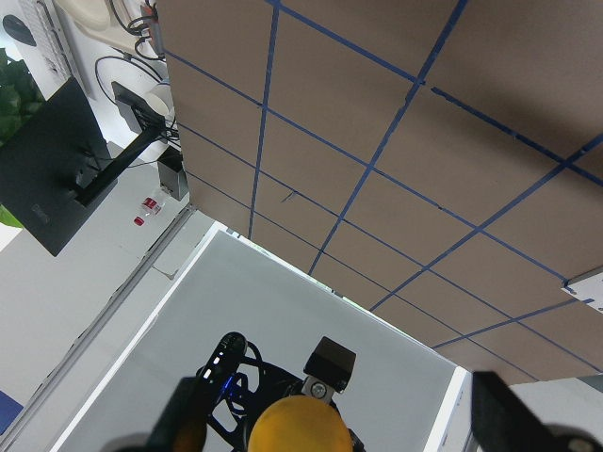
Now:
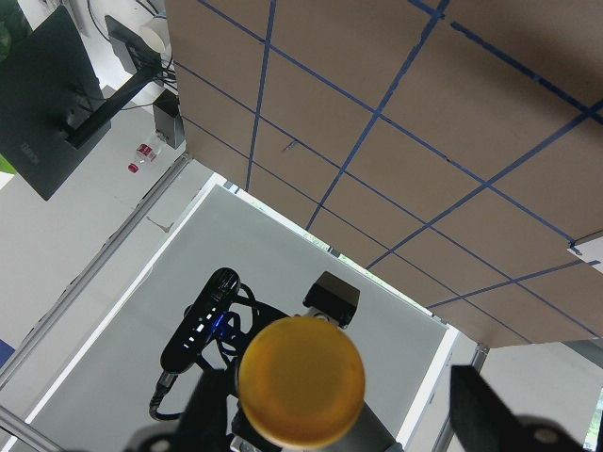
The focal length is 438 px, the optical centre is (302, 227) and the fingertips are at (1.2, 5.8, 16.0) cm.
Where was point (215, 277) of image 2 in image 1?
[224, 341]
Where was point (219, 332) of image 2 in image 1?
[228, 393]
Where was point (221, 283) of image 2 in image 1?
[230, 347]
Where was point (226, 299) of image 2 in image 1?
[234, 361]
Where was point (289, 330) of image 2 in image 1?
[289, 409]
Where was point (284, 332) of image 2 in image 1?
[284, 414]
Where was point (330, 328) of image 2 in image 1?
[323, 405]
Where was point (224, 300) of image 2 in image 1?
[232, 362]
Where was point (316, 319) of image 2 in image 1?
[313, 392]
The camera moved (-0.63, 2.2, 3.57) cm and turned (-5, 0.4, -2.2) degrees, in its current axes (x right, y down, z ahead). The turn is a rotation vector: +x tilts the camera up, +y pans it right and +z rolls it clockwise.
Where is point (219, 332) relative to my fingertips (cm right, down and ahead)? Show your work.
Same point in image 1: (228, 393)
Lens distortion: small
Corrected for the turn = (228, 393) rotated by (5, -0.4, 2.2) degrees = (222, 348)
Disparity in y = 348 - 332 = 16 px
Pixels from centre = 348 - 227 = 121 px
Depth = (focal length * move down - pixels from centre * move ahead) / disparity = (438 * 2.2 - 121 * 3.57) / 16 = (963.6 - 431.97) / 16 = 531.63 / 16 = 33.2 cm
Right of the camera = (x - centre x) * depth / focal length = (219 - 302) * 33.2 / 438 = -6.3 cm
Down from the camera = (y - centre y) * depth / focal length = (332 - 227) * 33.2 / 438 = 8.0 cm
Offset = (right, down, depth) - fingertips = (-6.3, 8.0, 33.2) - (1.2, 5.8, 16.0) = (-7.5, 2.2, 17.2) cm
Would closing now pinch that exact spot? no
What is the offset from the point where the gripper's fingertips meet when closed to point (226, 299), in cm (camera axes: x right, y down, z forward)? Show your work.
Same point in image 1: (234, 361)
Lens distortion: small
Corrected for the turn = (234, 361) rotated by (5, -0.4, 2.2) degrees = (228, 318)
Disparity in y = 318 - 299 = 19 px
Pixels from centre = 318 - 227 = 91 px
Depth = (focal length * move down - pixels from centre * move ahead) / disparity = (438 * 2.2 - 91 * 3.57) / 19 = (963.6 - 324.87) / 19 = 638.73 / 19 = 33.6 cm
Right of the camera = (x - centre x) * depth / focal length = (226 - 302) * 33.6 / 438 = -5.8 cm
Down from the camera = (y - centre y) * depth / focal length = (299 - 227) * 33.6 / 438 = 5.5 cm
Offset = (right, down, depth) - fingertips = (-5.8, 5.5, 33.6) - (1.2, 5.8, 16.0) = (-7.0, -0.3, 17.6) cm
Would closing now pinch that exact spot? no
